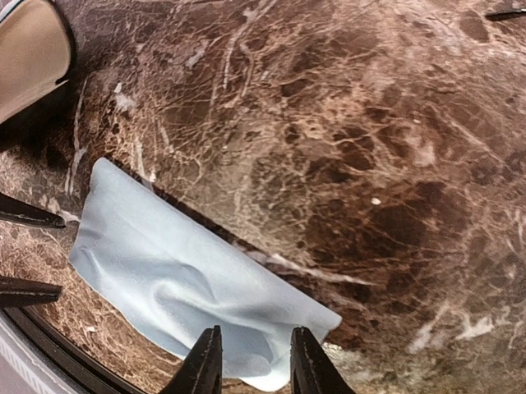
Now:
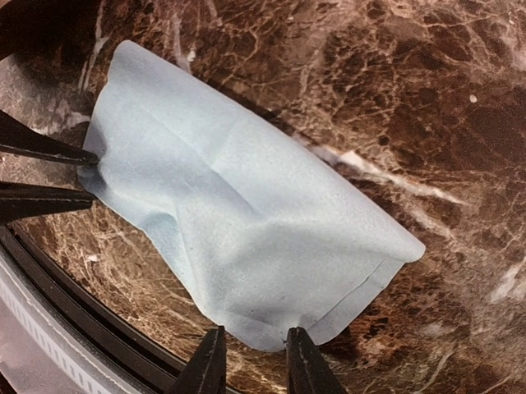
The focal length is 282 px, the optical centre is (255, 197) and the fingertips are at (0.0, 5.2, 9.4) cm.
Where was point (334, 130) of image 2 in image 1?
[262, 239]
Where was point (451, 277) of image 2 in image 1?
[369, 337]
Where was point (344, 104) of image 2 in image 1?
[269, 219]
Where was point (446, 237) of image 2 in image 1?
[359, 310]
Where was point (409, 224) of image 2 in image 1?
[327, 303]
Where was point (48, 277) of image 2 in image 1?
[51, 341]
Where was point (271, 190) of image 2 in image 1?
[223, 283]
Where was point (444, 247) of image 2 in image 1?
[358, 317]
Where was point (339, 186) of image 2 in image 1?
[270, 280]
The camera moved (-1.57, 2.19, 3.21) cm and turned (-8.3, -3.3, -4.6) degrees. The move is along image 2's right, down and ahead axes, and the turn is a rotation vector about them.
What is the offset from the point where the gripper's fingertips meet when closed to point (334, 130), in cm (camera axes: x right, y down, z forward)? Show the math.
In image 1: (262, 239)
Lens distortion: small
Without the rotation = (262, 239) rotated by (8.3, 3.3, 4.6) degrees = (276, 199)
Parallax in y = 199 - 130 = 69 px
Pixels from centre = 199 - 197 = 2 px
Depth = (focal length × move down - pixels from centre × move ahead) / parallax = (282 × 2.19 - 2 × 3.21) / 69 = (617.58 - 6.42) / 69 = 611.16 / 69 = 8.9 cm
Right of the camera = (x - centre x) × depth / focal length = (334 - 255) × 8.9 / 282 = 2.5 cm
Down from the camera = (y - centre y) × depth / focal length = (130 - 197) × 8.9 / 282 = -2.1 cm
Offset = (right, down, depth) - fingertips = (2.5, -2.1, 8.9) - (0.0, 5.2, 9.4) = (2.5, -7.3, -0.5) cm
If I closed now, would that point be between the fingertips? no
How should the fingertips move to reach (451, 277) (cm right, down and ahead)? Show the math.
In image 1: (369, 337)
Lens distortion: too large to triangulate
Depth ≈ 7.7 cm
Right of the camera ≈ 6.7 cm
Down from the camera ≈ 2.7 cm
Offset = (right, down, depth) - fingertips = (6.7, 2.7, 7.7) - (0.0, 5.2, 9.4) = (6.7, -2.5, -1.7) cm
If I closed now, would that point be between the fingertips? no
